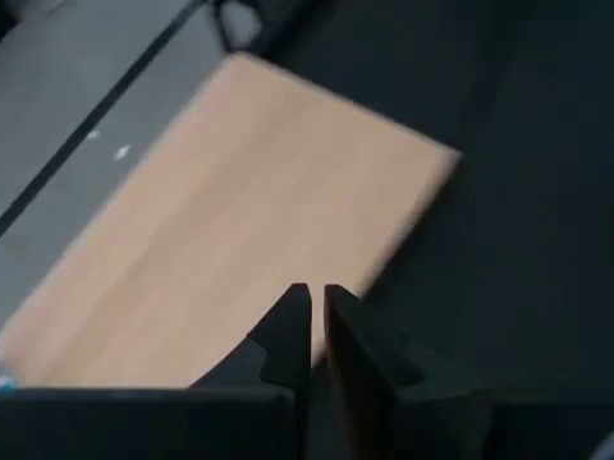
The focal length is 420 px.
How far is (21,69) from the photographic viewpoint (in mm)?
1777

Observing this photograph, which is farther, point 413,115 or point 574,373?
point 413,115

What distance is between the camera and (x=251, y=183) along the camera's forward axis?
11.55 inches

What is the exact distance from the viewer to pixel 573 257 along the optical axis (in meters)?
0.285

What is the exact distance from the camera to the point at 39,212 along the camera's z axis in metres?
1.464

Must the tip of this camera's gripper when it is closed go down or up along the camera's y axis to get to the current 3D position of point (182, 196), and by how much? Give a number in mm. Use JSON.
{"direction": "up", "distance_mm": 45}

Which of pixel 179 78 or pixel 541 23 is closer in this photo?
pixel 541 23

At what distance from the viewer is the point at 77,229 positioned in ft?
4.608

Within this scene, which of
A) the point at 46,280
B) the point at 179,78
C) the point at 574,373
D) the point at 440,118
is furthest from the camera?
the point at 179,78

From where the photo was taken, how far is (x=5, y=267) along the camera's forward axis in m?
1.402

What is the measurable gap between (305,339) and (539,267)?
10.29 inches

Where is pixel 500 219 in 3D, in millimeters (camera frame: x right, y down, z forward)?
(136, -8, 302)

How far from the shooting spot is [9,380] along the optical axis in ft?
0.867

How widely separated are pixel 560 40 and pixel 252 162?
0.268 meters

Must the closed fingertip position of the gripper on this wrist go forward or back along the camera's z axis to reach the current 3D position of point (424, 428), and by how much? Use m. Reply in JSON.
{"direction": "back", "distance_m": 0.061}

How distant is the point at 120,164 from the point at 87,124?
0.904 feet

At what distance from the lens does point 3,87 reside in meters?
1.756

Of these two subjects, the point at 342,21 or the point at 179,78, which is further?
the point at 179,78

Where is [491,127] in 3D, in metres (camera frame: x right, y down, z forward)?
(0.141, -0.079, 0.329)

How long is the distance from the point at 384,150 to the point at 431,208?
0.202 feet

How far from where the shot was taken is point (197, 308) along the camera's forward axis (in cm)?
26.6

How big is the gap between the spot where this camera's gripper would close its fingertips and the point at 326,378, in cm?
18.8

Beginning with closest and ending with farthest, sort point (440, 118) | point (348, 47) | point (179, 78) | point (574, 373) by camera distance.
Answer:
point (574, 373), point (440, 118), point (348, 47), point (179, 78)

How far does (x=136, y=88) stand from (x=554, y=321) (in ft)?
5.534

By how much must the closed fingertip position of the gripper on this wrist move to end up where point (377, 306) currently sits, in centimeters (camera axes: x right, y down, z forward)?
(4.7, 3.3, 18.3)

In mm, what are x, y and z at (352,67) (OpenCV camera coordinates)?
(39, -145, 373)

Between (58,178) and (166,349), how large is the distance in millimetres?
1540
